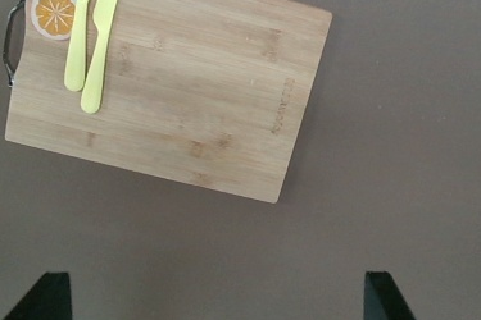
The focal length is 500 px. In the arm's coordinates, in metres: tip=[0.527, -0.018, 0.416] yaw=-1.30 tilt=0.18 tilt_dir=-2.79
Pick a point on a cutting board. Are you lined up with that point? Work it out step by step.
Cutting board: pixel (213, 58)
Where the gripper would land: (235, 54)
Gap right in the picture ≈ -0.025 m
Gap up in the picture ≈ -0.003 m
Picture right, in the arm's axes = (cos(yaw), sin(yaw)) = (cos(-1.30), sin(-1.30)) = (0.267, -0.964)
Picture up, in the arm's axes = (-sin(yaw), cos(yaw)) = (0.964, 0.267)
Move = gap right · picture right + gap up · picture up = -0.025 · (0.267, -0.964) + (-0.003) · (0.964, 0.267) = (-0.010, 0.023) m
Goal = tip + move = (0.527, -0.018) + (-0.010, 0.023) = (0.517, 0.005) m
Length of the move = √((-0.010)² + 0.023²) = 0.025 m
Lined up (within 0.02 m)? 0.025 ≥ 0.02, so no
